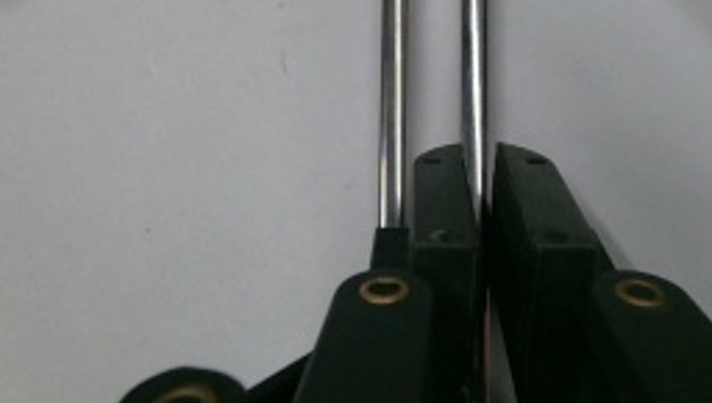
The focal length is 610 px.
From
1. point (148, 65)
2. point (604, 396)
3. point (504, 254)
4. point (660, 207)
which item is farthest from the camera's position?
point (148, 65)

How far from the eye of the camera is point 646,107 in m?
0.113

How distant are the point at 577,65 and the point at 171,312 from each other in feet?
0.299

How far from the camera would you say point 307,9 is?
0.131 m

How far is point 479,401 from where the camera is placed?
0.083m

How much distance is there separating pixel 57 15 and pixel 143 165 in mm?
46

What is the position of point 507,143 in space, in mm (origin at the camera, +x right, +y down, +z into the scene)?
(26, -10, 102)

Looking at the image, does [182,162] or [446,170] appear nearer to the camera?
[446,170]

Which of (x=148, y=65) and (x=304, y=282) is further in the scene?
(x=148, y=65)

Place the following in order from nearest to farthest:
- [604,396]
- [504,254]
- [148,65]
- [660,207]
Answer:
[604,396]
[504,254]
[660,207]
[148,65]

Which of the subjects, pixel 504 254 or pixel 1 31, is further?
pixel 1 31

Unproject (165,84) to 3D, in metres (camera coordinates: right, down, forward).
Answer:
(-0.040, -0.025, 0.130)

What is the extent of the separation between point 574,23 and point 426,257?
7.5 cm

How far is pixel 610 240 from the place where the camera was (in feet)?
0.349

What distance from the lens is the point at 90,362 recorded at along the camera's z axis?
113mm

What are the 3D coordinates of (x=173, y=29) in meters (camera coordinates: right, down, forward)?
(-0.040, -0.038, 0.134)

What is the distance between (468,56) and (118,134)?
73 millimetres

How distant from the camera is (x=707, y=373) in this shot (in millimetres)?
53

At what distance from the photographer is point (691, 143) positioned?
11.0 cm

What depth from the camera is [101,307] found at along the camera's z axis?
0.380ft

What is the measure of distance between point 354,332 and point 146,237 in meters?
0.069

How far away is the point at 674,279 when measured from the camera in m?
0.102

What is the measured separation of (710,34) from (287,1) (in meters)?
0.091
